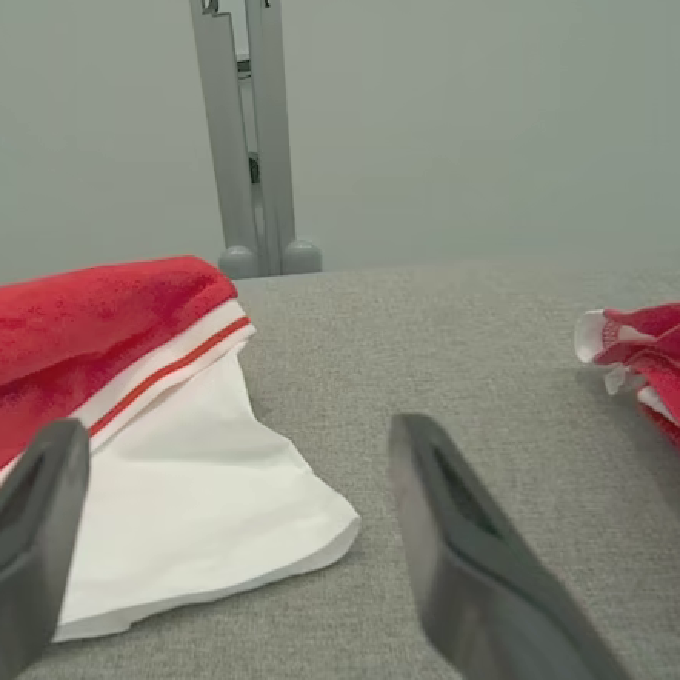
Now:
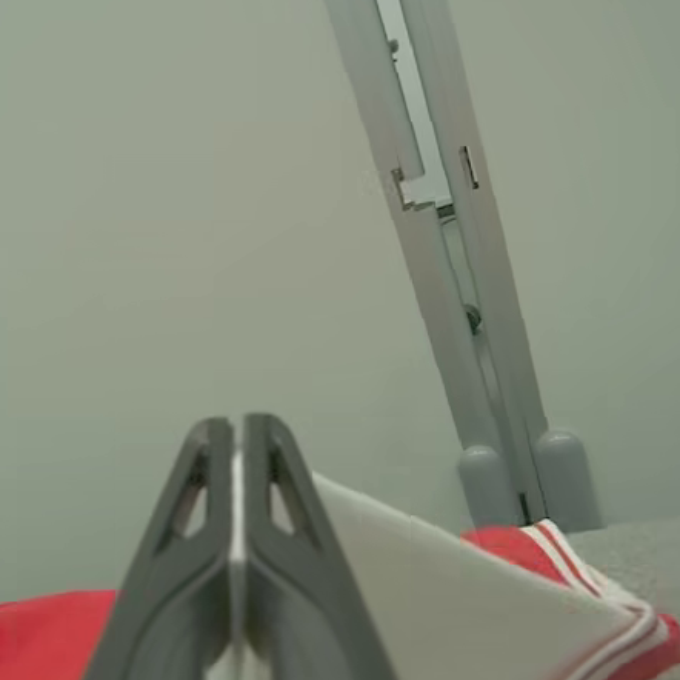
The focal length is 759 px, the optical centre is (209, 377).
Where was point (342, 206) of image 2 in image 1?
[150, 6]
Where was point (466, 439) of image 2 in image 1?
[229, 240]
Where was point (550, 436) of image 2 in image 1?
[296, 244]
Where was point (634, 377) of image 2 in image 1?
[362, 205]
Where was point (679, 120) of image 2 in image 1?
out of view
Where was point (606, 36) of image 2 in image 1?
out of view
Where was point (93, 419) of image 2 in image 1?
out of view
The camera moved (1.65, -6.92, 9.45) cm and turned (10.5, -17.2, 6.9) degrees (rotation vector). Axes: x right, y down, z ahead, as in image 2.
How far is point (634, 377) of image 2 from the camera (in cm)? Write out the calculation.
Match in image 1: (362, 205)
Lens distortion: small
With the camera's turn undone = (362, 205) rotated by (-10.5, 17.2, -6.9) degrees = (598, 304)
Parallax in y = 304 - 377 = -73 px
Pixels from centre = 304 - 377 = -73 px
Depth = (focal length × move down - pixels from centre × move ahead) / parallax = (759 × (-6.92) - (-73) × 9.45) / (-73) = (-5252.28 - (-689.85)) / (-73) = -4562.43 / (-73) = 62.5 cm
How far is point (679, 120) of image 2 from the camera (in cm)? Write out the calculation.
Match in image 1: out of view, so can't triangulate
Depth ≈ 54.1 cm
